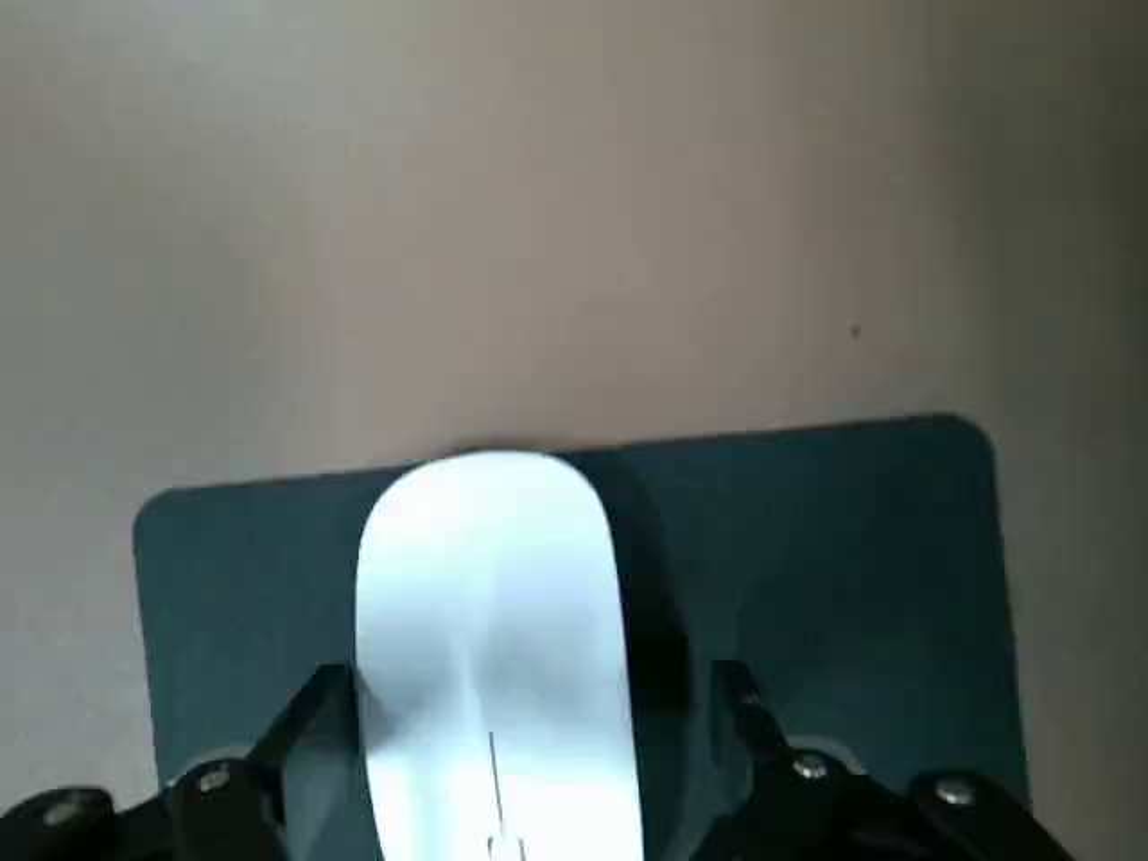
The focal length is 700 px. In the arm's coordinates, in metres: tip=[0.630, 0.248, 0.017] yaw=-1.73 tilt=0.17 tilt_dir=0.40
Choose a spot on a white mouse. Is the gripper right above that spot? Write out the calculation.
White mouse: at (494, 630)
Where the gripper would land: (538, 676)
Gap right in the picture ≈ -0.007 m
Gap up in the picture ≈ 0.014 m
Picture right, in the arm's axes = (cos(yaw), sin(yaw)) = (cos(-1.73), sin(-1.73)) = (-0.159, -0.987)
Picture up, in the arm's axes = (-sin(yaw), cos(yaw)) = (0.987, -0.159)
Move = gap right × picture right + gap up × picture up = -0.007 × (-0.159, -0.987) + 0.014 × (0.987, -0.159) = (0.015, 0.005) m
Target = tip + move = (0.630, 0.248) + (0.015, 0.005) = (0.645, 0.253) m
Distance to move = √(0.015² + 0.005²) = 0.016 m
Lined up (within 0.02 m)? 0.016 < 0.02, so yes
